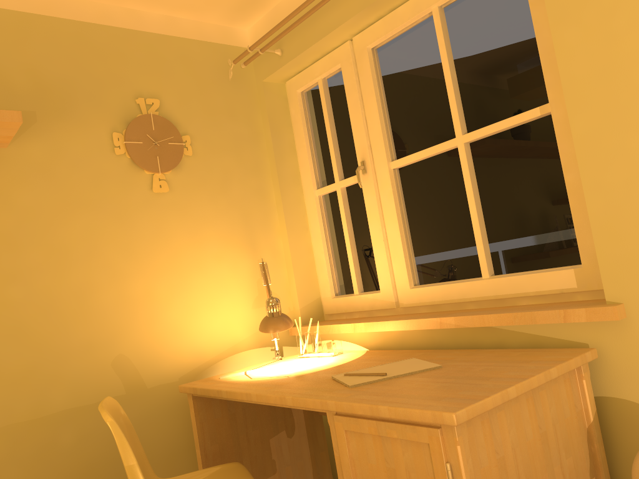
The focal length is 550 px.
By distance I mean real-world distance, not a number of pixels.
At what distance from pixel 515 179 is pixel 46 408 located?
190cm

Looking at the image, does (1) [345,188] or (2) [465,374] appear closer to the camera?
(2) [465,374]

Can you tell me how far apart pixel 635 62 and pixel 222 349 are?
6.29ft

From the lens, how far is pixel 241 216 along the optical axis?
269cm

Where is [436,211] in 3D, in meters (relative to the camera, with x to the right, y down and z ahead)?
(0.47, -0.11, 2.24)

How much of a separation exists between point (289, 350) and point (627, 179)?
1.73m

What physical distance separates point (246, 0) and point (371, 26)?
64 centimetres

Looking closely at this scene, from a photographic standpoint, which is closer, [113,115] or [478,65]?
[478,65]

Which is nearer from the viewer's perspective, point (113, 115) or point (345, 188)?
point (113, 115)

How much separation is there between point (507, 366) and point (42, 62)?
207cm

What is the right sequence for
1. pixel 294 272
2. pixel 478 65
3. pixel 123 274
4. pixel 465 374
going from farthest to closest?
pixel 294 272
pixel 123 274
pixel 478 65
pixel 465 374

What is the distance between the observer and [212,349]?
2.49 metres

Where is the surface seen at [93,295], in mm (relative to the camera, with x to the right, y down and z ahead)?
(-900, 223, 2208)

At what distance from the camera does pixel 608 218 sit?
1.58 metres

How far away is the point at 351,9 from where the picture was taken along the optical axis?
230 cm

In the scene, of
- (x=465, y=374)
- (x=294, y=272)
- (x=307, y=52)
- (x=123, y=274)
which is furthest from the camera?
(x=294, y=272)

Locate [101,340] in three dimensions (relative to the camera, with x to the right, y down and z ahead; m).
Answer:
(-0.87, 0.40, 2.20)

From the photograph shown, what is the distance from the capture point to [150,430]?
7.42ft

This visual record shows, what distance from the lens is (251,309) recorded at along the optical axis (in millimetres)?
2647

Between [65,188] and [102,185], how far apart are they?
0.15 metres

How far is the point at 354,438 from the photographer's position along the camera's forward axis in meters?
1.47

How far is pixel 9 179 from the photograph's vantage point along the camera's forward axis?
6.84ft

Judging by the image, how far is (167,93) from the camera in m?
2.55
